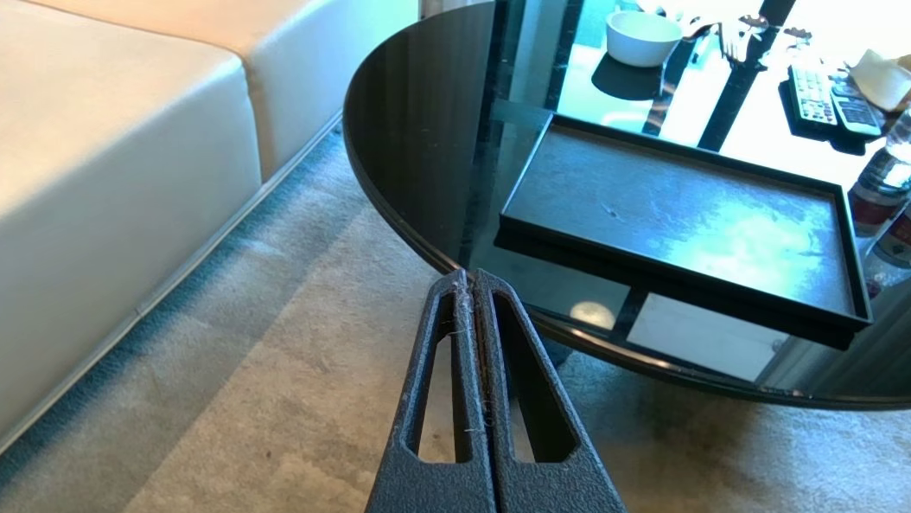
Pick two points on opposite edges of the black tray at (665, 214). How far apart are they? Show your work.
Physical size ≈ 36.3 cm
Opposite edges: (522, 171), (861, 273)
Size in pixels = √((861 - 522)² + (273 - 171)²) = 354 px
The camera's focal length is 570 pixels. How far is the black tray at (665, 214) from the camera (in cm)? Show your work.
Distance = focal length · physical size / size in pixels = 570 · 36.3 / 354 = 58.4 cm
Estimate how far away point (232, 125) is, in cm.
97.5
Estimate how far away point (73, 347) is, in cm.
78.0
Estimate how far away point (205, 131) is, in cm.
90.6
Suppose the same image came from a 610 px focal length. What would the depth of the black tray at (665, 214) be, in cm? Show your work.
Distance = focal length · physical size / size in pixels = 610 · 36.3 / 354 = 62.6 cm
